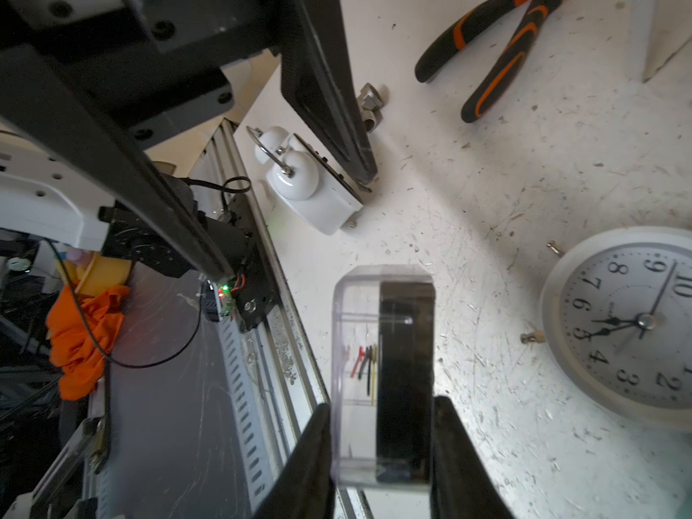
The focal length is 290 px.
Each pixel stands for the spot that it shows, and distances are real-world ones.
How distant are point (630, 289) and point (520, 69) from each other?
0.178m

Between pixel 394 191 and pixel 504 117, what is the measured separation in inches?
4.13

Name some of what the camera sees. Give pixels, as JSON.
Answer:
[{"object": "small clear-plastic square alarm clock", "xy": [382, 372]}]

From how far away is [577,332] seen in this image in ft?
0.427

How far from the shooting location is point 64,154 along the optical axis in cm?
9.5

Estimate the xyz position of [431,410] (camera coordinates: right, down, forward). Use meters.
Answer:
(0.021, 0.035, 0.070)

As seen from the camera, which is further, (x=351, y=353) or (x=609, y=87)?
(x=609, y=87)

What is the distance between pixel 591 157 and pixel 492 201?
64 millimetres

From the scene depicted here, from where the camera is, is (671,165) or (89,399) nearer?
(671,165)

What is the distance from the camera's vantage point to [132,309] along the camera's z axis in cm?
61.4

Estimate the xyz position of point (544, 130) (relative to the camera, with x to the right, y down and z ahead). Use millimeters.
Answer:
(143, -86, 193)

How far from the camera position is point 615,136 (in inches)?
6.46

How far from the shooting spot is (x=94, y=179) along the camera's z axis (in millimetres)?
101

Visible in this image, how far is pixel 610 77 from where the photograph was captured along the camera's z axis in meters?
0.173

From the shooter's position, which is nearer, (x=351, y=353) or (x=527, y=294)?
(x=351, y=353)

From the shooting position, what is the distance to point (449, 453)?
0.066m

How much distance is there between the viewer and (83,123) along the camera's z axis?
0.306ft

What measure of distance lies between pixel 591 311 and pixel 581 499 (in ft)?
0.317
